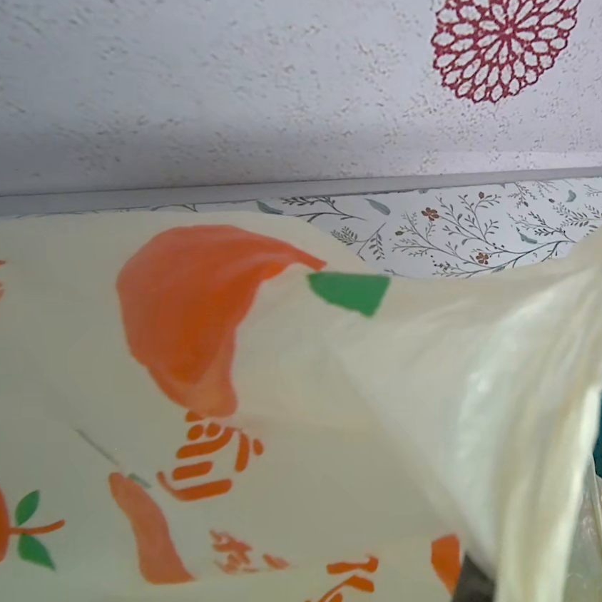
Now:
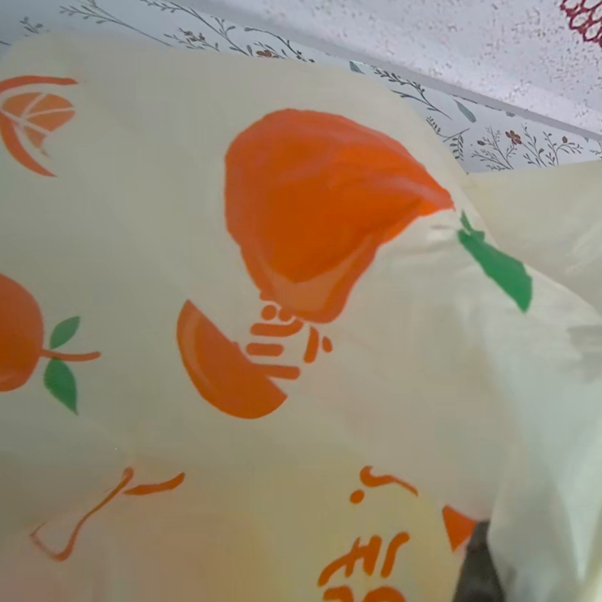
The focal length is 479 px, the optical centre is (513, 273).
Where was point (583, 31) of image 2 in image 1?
[471, 96]
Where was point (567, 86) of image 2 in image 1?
[473, 142]
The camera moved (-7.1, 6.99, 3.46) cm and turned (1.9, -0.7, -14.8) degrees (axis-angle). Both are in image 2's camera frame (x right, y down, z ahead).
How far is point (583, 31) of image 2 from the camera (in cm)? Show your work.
Same point in image 1: (471, 96)
Lens distortion: small, but non-square pixels can throw off triangulation
Depth ≈ 52.5 cm
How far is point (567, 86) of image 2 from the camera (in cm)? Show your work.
Same point in image 1: (473, 142)
Lens distortion: small, but non-square pixels can throw off triangulation
Depth ≈ 58.4 cm
